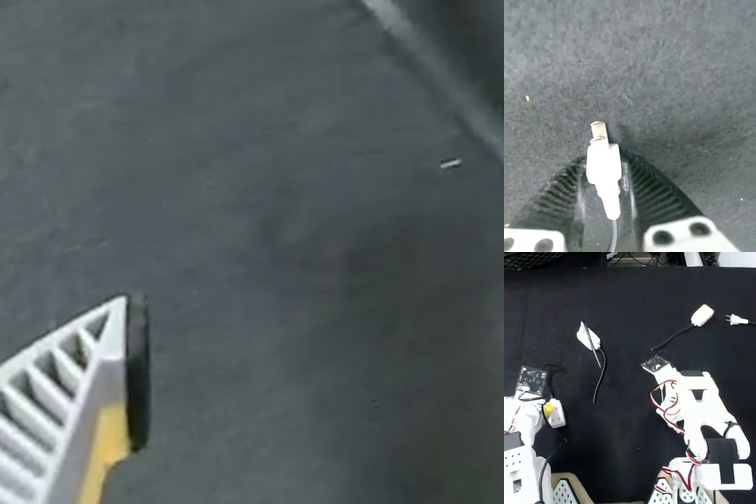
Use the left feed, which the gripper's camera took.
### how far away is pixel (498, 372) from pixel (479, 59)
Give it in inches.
1.9 inches

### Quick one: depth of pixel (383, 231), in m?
0.160 metres

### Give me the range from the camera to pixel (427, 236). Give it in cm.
15.8 centimetres

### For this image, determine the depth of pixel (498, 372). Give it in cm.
15.4 centimetres

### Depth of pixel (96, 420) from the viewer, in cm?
11.3 centimetres

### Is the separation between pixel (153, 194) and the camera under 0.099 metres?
no

